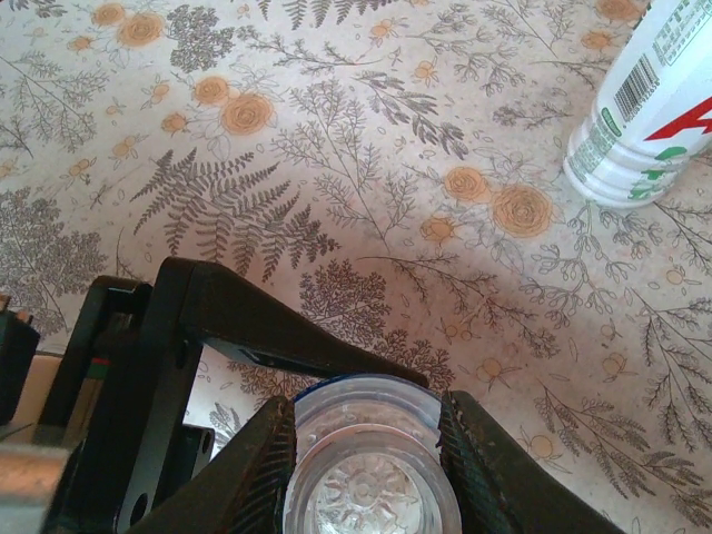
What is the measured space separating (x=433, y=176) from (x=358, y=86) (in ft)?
0.324

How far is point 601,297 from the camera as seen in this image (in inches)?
10.05

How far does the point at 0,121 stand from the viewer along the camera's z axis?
1.153ft

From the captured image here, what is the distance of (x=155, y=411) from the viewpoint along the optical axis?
11.2cm

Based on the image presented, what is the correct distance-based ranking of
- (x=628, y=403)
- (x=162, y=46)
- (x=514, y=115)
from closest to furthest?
1. (x=628, y=403)
2. (x=514, y=115)
3. (x=162, y=46)

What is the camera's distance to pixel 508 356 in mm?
247

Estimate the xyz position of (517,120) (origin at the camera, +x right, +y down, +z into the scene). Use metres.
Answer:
(0.114, -0.107, 0.307)

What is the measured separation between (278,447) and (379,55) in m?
0.334

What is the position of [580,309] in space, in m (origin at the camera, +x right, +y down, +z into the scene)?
(0.131, 0.023, 0.254)

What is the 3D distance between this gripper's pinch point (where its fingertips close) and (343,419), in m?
0.006

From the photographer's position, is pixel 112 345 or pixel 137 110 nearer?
pixel 112 345

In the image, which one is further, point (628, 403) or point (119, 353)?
point (628, 403)

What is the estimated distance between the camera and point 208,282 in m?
0.124

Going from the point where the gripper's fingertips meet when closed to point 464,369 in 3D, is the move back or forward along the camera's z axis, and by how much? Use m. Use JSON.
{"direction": "forward", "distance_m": 0.151}

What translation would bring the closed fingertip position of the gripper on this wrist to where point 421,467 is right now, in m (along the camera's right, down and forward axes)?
(0.010, 0.006, -0.012)

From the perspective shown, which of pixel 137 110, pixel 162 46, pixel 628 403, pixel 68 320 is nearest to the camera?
pixel 628 403

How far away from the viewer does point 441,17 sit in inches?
13.82

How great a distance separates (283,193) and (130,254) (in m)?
0.112

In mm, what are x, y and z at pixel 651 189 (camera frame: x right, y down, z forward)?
(170, -47, 248)

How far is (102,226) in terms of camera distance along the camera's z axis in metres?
0.305

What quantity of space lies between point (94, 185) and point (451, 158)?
0.262m

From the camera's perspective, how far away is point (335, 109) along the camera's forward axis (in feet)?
1.066

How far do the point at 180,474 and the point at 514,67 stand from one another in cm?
33.8

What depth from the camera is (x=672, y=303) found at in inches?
9.85

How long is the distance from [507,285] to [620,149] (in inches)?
3.72

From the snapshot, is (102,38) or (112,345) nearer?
(112,345)

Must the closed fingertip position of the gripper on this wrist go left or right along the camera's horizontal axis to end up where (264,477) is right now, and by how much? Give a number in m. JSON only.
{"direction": "left", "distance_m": 0.017}
